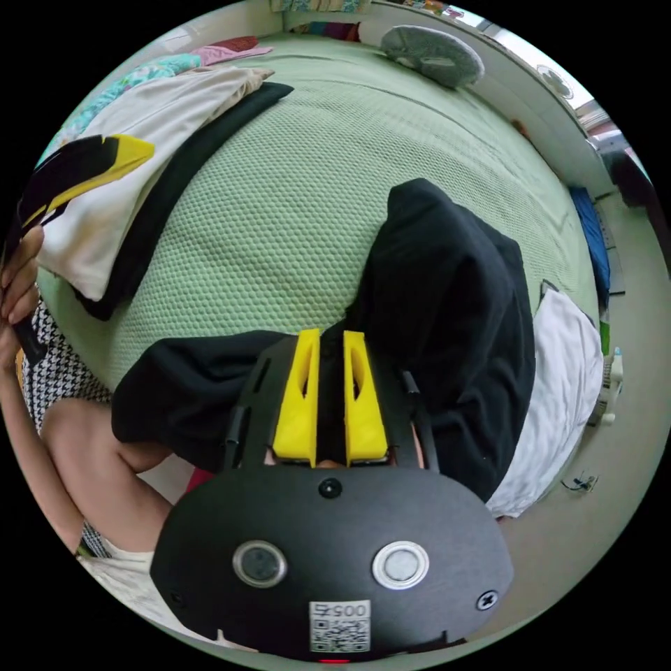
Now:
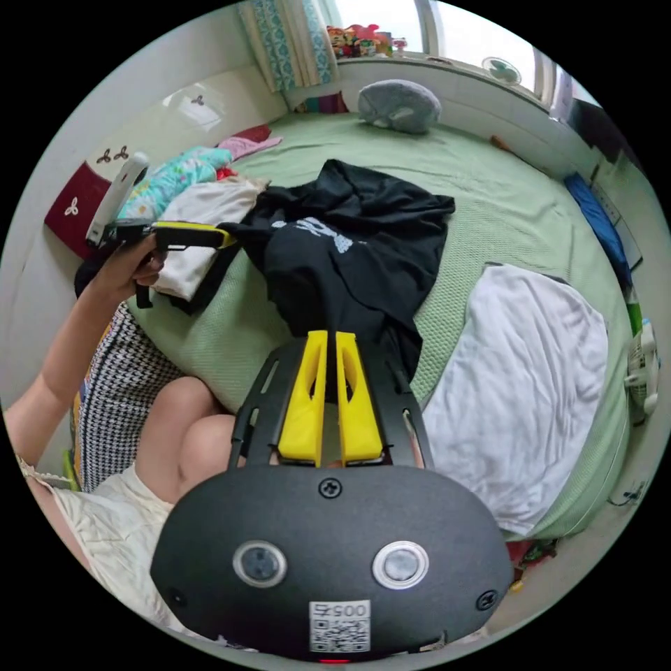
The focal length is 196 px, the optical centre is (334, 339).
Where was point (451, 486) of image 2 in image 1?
on the gripper
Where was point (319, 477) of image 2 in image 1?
on the gripper
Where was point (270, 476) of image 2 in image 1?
on the gripper
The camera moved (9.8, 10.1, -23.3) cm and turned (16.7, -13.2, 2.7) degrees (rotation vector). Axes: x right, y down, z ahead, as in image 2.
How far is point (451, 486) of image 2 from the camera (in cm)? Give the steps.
Match in image 1: it moves with the camera, so can't triangulate
Depth ≈ 4.3 cm
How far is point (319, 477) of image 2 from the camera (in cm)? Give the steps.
Match in image 1: it moves with the camera, so can't triangulate
Depth ≈ 4.8 cm
